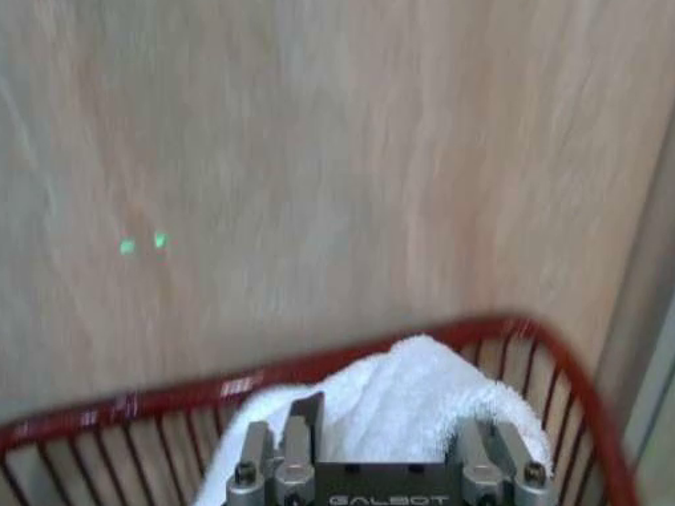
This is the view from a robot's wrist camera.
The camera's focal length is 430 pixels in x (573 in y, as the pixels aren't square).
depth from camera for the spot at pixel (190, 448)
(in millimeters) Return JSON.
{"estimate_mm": 281}
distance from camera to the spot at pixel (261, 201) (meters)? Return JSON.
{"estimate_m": 0.240}
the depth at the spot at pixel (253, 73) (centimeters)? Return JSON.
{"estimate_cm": 21.6}
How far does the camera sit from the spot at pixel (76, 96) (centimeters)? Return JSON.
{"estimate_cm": 21.1}
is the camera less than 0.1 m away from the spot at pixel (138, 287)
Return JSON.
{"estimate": false}
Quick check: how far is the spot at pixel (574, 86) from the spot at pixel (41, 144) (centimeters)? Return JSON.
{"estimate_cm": 27.9}
